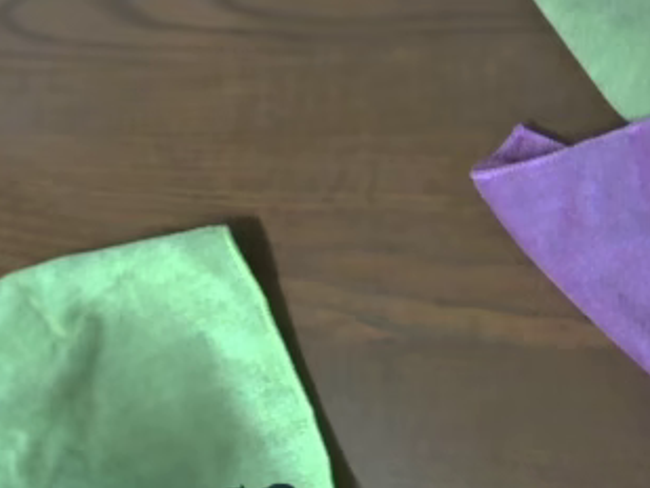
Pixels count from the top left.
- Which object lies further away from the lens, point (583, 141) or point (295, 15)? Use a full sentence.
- Of the two, point (583, 141) and point (295, 15), the farther is point (295, 15).
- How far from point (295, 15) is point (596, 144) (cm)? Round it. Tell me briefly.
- The distance from point (596, 144) to point (295, 15) is 22 cm.
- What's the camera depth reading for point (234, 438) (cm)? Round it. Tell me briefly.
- The image puts point (234, 438) at a depth of 41 cm.
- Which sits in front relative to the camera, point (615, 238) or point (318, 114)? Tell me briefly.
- Depth-wise, of point (615, 238) and point (318, 114), the nearer is point (615, 238).
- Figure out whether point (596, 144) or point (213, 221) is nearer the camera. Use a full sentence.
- Comparing point (213, 221) with point (596, 144), the nearer to the camera is point (596, 144).
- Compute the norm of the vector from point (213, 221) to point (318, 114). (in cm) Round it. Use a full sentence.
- A straight line from point (213, 221) to point (318, 114) would be 10 cm long.
